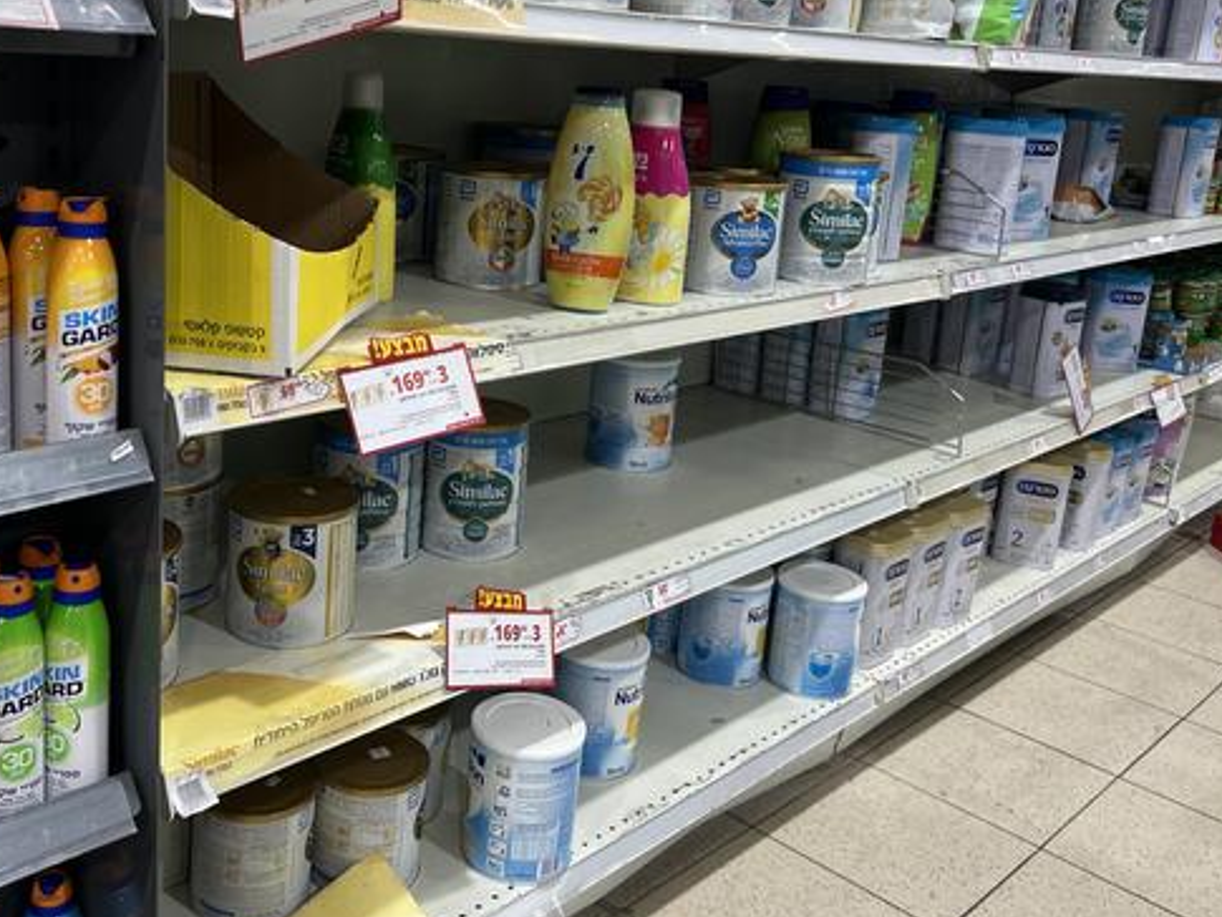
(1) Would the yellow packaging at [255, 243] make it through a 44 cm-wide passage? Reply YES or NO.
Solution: YES
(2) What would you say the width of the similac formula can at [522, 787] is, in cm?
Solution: about 11 cm
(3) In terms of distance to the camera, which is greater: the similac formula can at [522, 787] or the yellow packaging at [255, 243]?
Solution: the similac formula can
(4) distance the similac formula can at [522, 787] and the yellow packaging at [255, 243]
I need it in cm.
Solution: about 70 cm
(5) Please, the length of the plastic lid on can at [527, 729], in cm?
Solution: about 12 cm
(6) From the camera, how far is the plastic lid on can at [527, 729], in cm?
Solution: about 195 cm
